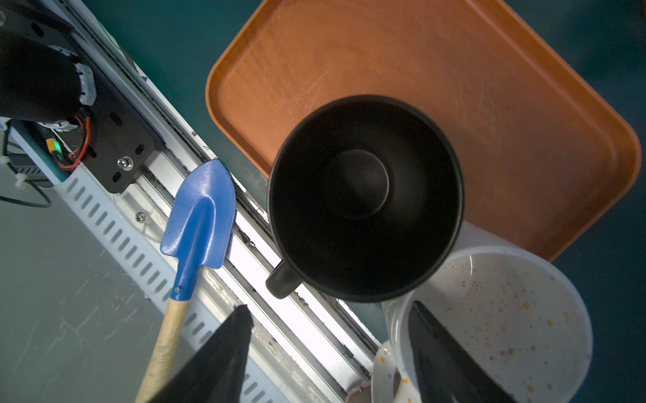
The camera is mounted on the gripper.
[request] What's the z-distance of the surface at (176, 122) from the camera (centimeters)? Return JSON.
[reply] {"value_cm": 21.4}
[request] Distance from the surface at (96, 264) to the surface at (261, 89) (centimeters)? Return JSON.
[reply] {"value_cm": 23.6}
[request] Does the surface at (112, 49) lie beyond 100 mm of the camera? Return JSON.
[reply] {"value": true}
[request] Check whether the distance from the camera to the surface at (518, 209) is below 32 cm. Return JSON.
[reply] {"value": true}
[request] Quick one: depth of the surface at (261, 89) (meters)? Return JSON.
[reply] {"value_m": 0.202}
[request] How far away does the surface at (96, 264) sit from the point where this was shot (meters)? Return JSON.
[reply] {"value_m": 0.237}
